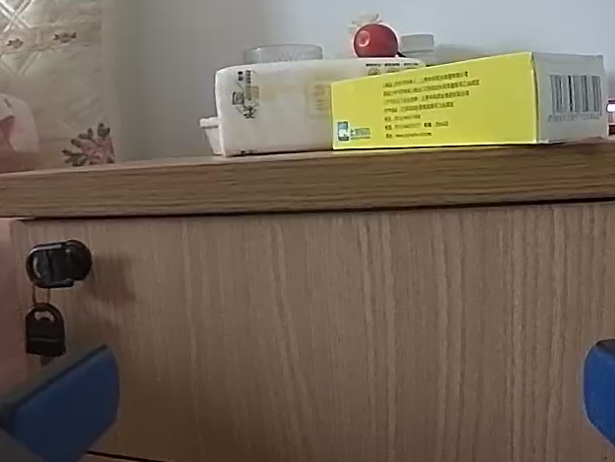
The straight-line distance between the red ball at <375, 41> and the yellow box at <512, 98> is 21.4 cm.
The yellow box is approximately 3.9 cm in width.
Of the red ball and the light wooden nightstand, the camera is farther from the red ball.
